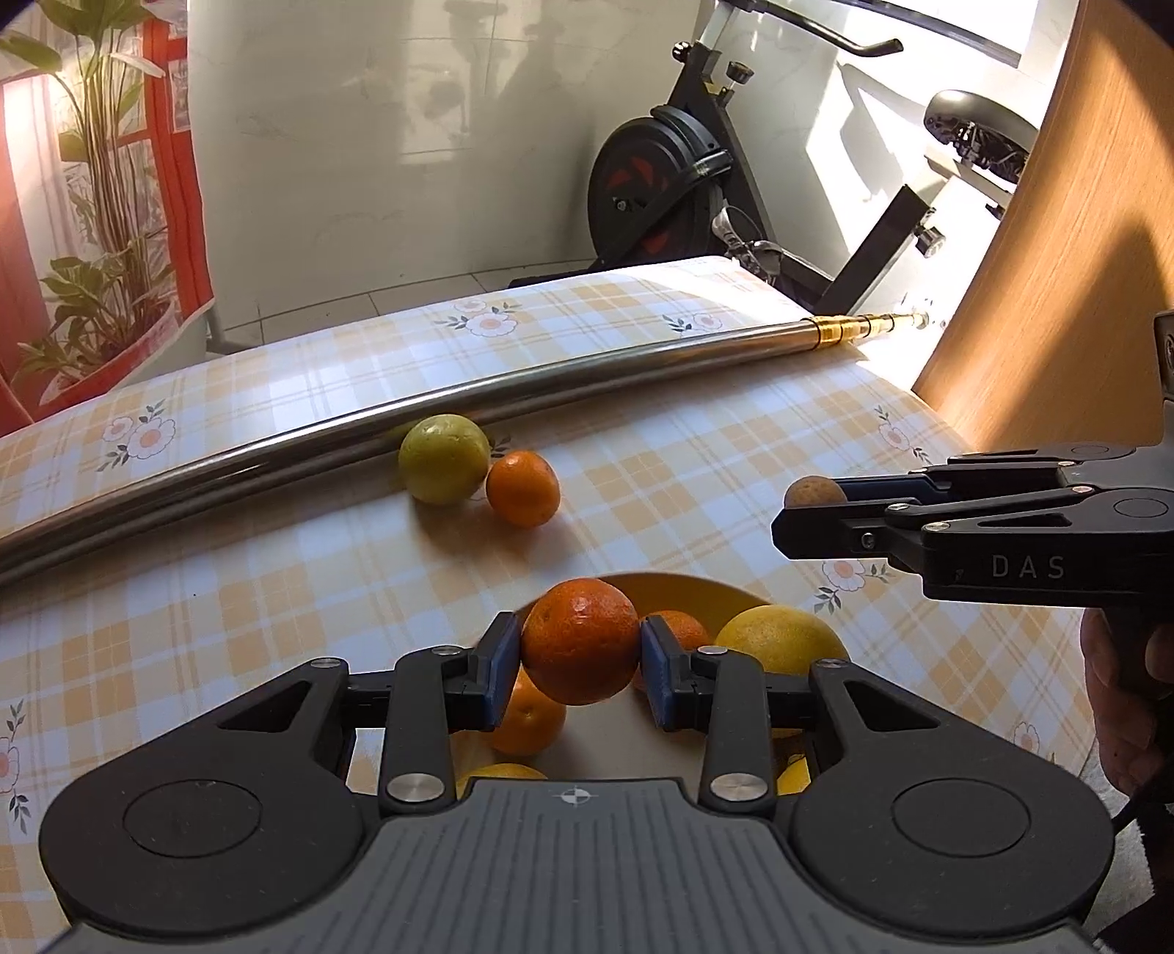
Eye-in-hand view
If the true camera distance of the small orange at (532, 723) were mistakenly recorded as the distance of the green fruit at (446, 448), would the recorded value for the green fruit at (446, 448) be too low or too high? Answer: Too low
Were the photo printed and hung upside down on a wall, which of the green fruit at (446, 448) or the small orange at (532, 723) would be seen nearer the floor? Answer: The green fruit
